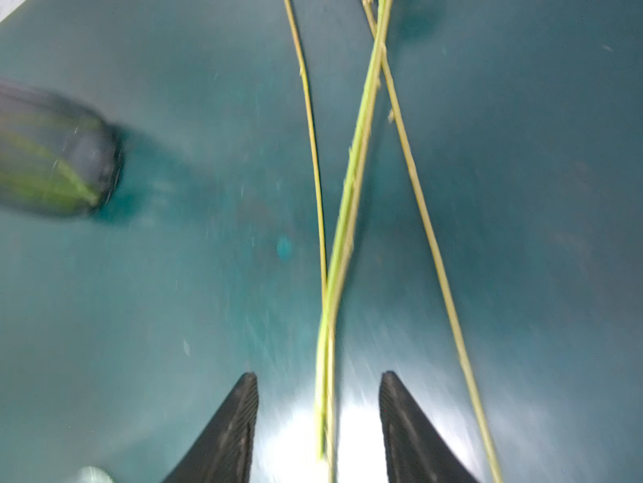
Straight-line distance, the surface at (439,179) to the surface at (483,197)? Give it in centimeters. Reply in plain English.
The segment joining the surface at (439,179) and the surface at (483,197) has a length of 2.4 centimetres.
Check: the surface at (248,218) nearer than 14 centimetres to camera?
no
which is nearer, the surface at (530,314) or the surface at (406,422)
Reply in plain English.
Between the surface at (530,314) and the surface at (406,422), the one closer to the camera is the surface at (406,422).
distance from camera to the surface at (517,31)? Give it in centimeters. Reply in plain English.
From the lens, the surface at (517,31) is about 14.8 centimetres away.
